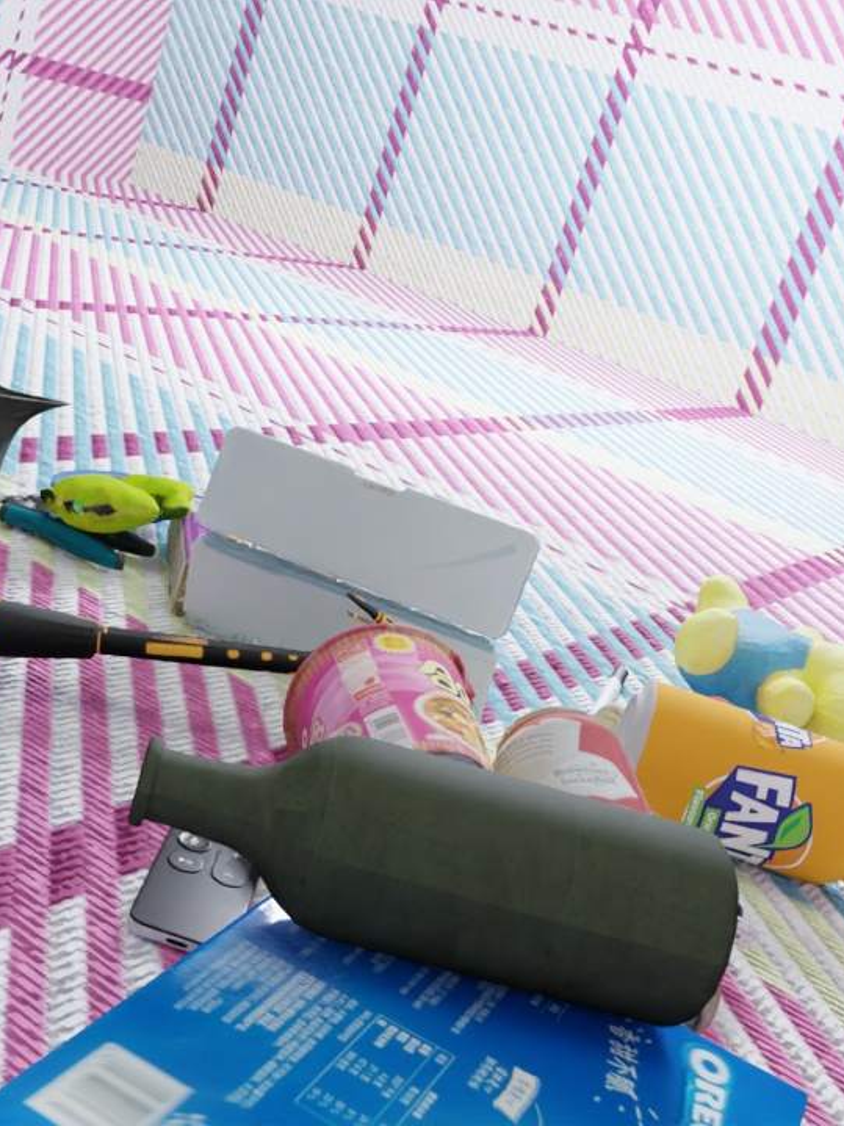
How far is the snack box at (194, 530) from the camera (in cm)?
97.4
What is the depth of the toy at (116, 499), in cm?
95.9
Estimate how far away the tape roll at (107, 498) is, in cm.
104.7
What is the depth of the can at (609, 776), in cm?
62.5
